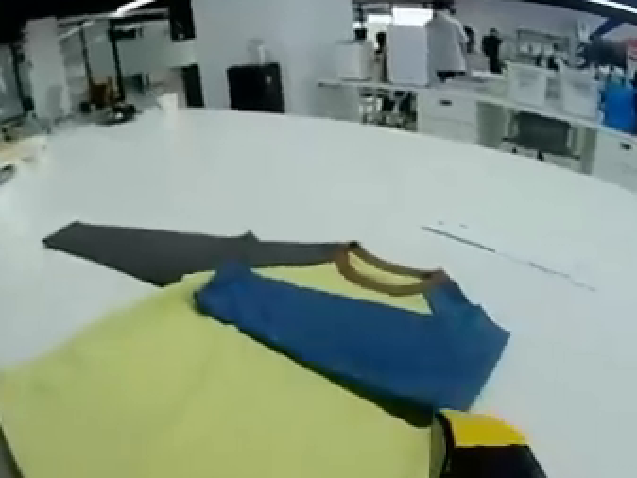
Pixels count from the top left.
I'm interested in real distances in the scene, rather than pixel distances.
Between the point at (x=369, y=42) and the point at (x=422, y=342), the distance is 266 cm.
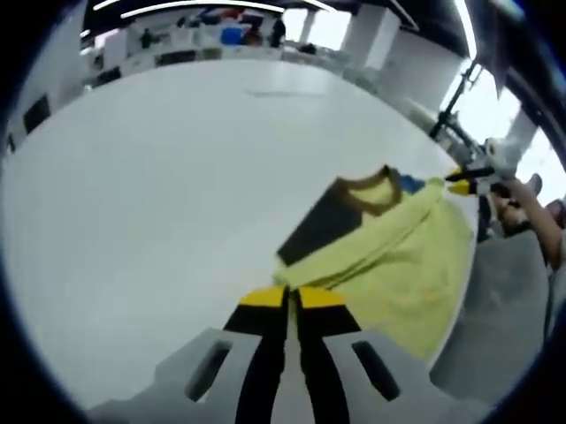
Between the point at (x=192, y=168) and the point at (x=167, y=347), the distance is 18 cm.
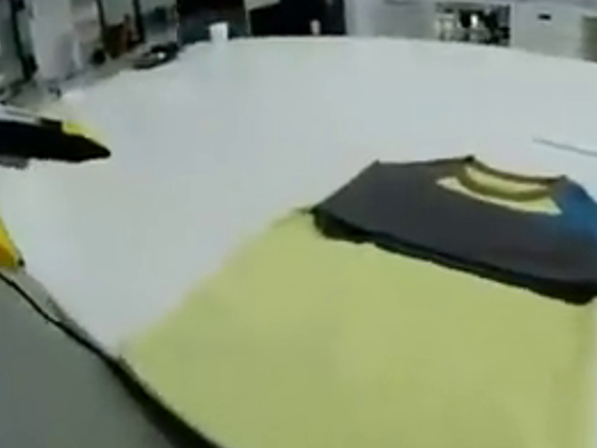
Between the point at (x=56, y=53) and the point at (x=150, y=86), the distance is 508 cm.
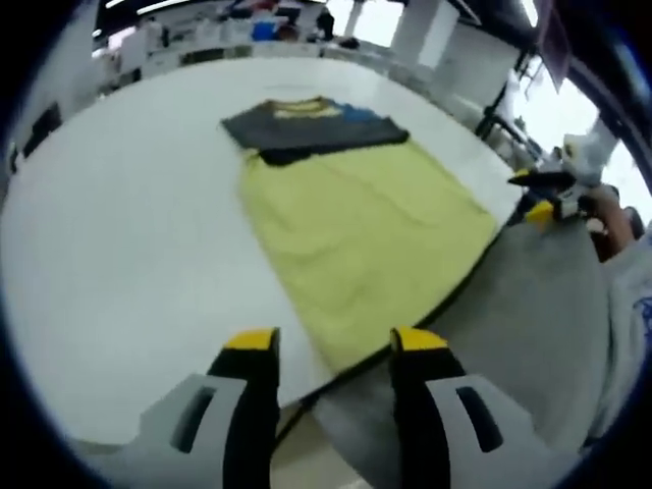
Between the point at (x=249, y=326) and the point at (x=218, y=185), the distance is 16 cm.
